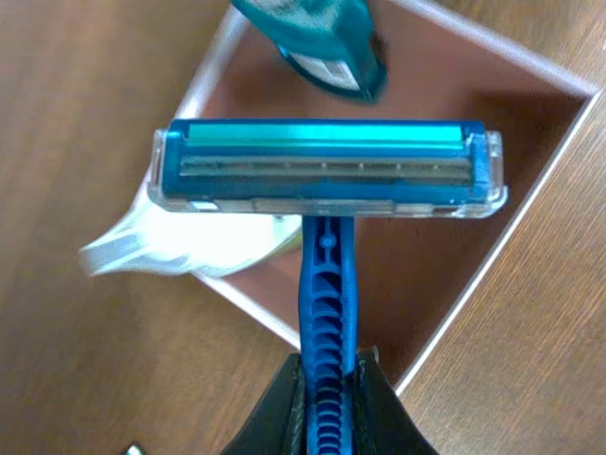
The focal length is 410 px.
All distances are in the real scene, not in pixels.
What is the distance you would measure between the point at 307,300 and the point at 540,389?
0.280 m

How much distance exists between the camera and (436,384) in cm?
30.1

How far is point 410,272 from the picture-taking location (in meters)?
0.300

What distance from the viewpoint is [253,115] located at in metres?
0.329

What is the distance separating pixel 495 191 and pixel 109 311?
0.386m

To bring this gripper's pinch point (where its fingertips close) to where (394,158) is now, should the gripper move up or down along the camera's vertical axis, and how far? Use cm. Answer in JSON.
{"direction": "up", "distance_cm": 4.6}

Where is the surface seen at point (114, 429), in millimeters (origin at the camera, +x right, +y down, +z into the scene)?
(-173, 186, 387)

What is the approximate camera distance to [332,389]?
0.278ft

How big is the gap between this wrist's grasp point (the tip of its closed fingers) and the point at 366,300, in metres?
0.221

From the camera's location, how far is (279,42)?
0.716 feet

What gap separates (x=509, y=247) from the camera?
28.2cm

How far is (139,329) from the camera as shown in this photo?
37.4 centimetres

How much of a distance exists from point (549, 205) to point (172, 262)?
24.7cm

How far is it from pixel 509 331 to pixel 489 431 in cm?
7.7

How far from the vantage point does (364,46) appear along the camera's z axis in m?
0.214

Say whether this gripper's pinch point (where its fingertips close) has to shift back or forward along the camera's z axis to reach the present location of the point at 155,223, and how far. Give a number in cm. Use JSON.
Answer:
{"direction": "forward", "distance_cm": 7.5}

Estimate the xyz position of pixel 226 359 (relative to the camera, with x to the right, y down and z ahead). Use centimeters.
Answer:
(-6.4, 11.1, 35.0)

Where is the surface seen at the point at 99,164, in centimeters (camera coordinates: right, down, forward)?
(-18.1, -5.6, 37.8)

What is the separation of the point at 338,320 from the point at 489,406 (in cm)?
26.9

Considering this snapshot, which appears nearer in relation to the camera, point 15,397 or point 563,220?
point 563,220

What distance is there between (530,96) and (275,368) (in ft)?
0.886

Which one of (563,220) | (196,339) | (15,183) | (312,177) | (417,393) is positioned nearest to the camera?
(312,177)

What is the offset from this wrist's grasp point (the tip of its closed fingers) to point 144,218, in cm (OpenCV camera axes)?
(-6.9, -3.8, 7.5)

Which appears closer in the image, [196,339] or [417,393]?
[417,393]

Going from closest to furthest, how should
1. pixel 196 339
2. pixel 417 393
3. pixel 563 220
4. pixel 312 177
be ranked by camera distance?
pixel 312 177, pixel 563 220, pixel 417 393, pixel 196 339

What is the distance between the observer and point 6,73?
403 millimetres

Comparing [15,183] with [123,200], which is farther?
[15,183]
